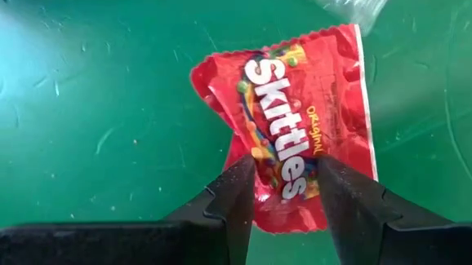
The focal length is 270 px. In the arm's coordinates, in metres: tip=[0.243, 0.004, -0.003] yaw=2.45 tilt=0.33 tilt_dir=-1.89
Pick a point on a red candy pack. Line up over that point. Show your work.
Red candy pack: pixel (283, 90)
Where the gripper would land: (288, 166)
Offset right in the picture ≈ -0.001 m
Offset up in the picture ≈ 0.031 m
Picture right, in the arm's axes = (cos(yaw), sin(yaw)) = (cos(2.45), sin(2.45)) = (-0.770, 0.638)
Picture up, in the arm's axes = (-sin(yaw), cos(yaw)) = (-0.638, -0.770)
Move = offset right · picture right + offset up · picture up = -0.001 · (-0.770, 0.638) + 0.031 · (-0.638, -0.770) = (-0.019, -0.025) m
Target = tip + move = (0.243, 0.004) + (-0.019, -0.025) = (0.224, -0.021) m
Length of the move = √((-0.019)² + (-0.025)²) = 0.031 m
Lined up before the move (within 0.02 m)? 0.031 ≥ 0.02, so no
